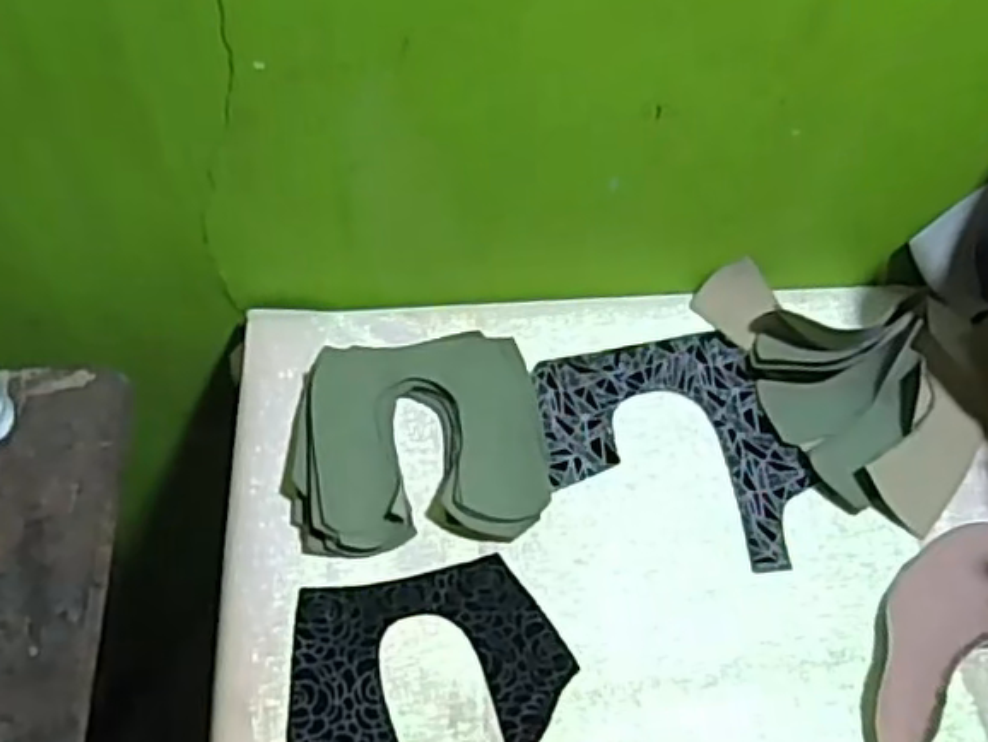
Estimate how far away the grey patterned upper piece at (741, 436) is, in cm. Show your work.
Edge pixels: (548, 473), (813, 473)
Physical size ≈ 17.3 cm
Apparent size = 813 - 548 = 265 px
Focal length ≈ 1000 px
Depth = focal length · physical size / apparent size = 1000 · 17.3 / 265 = 65.3 cm
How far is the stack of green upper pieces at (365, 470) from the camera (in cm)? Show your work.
Edge pixels: (281, 479), (549, 479)
Physical size ≈ 17.1 cm
Apparent size = 549 - 281 = 268 px
Depth = focal length · physical size / apparent size = 1000 · 17.1 / 268 = 63.8 cm
